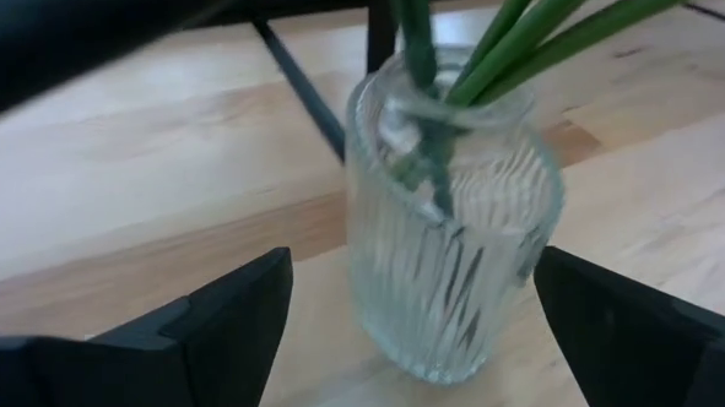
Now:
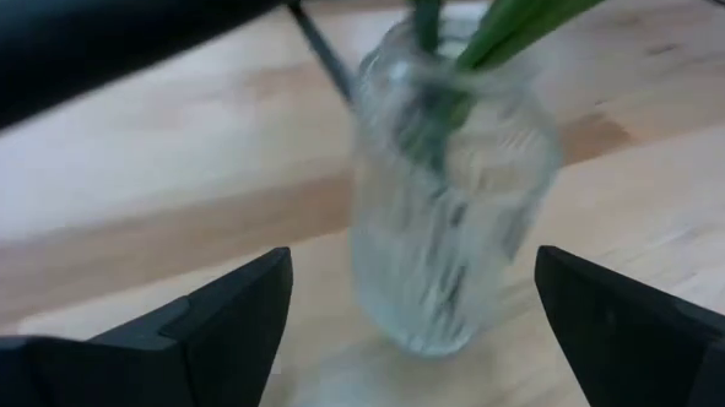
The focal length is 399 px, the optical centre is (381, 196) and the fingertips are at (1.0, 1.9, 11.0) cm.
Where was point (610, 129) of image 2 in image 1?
[580, 135]
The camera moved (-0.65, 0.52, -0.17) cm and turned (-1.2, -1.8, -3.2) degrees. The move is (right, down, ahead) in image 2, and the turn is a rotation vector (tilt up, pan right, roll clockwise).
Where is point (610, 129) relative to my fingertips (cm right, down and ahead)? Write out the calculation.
In image 1: (580, 135)
Lens distortion: small
Without the rotation = (580, 135) rotated by (1.2, 1.8, 3.2) degrees = (600, 137)
Disparity in x = 600 - 610 = -10 px
Pixels from centre = 600 - 381 = 219 px
Depth = (focal length × move right - pixels from centre × move ahead) / disparity = (399 × (-0.65) - 219 × (-0.17)) / (-10) = (-259.35 - (-37.23)) / (-10) = -222.12 / (-10) = 22.2 cm
Right of the camera ≈ 12.9 cm
Down from the camera ≈ -3.8 cm
From the fingertips = (right, down, depth) - fingertips = (12.9, -3.8, 22.2) - (1.0, 1.9, 11.0) = (11.9, -5.7, 11.2) cm
Is that point where the fingertips would close? no
